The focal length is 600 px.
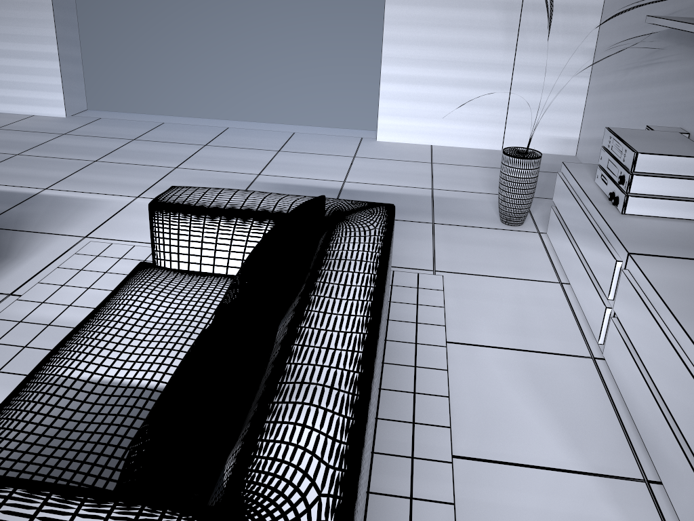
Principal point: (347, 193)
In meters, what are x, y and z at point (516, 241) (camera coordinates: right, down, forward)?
(0.94, 0.26, 3.30)

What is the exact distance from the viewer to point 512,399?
6.74 feet

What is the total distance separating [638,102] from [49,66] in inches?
187

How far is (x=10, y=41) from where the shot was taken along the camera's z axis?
207 inches

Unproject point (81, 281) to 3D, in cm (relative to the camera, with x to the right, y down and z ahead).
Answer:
(-119, 39, 268)

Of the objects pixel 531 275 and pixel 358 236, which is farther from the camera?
pixel 531 275

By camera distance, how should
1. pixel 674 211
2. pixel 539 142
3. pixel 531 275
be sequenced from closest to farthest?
pixel 674 211 → pixel 531 275 → pixel 539 142

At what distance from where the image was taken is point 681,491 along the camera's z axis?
1.57 metres

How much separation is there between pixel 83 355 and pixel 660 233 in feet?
6.88

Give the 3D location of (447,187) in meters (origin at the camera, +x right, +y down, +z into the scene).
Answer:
(0.69, -0.04, 4.09)

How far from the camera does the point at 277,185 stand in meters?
3.98

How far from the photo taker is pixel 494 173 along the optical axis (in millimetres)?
4438

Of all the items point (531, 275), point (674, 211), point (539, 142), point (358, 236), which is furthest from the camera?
point (539, 142)

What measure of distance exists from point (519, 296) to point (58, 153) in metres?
3.47

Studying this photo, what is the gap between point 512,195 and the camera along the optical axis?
11.1 ft

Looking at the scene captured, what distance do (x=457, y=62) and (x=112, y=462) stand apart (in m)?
4.13

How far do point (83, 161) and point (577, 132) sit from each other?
12.6 ft

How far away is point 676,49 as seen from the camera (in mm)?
3201

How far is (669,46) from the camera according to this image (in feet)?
10.8

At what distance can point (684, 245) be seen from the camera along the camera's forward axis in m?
2.23

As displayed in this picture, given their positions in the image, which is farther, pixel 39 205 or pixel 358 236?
pixel 39 205

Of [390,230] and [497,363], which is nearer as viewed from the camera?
[390,230]

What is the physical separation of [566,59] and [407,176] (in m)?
1.67
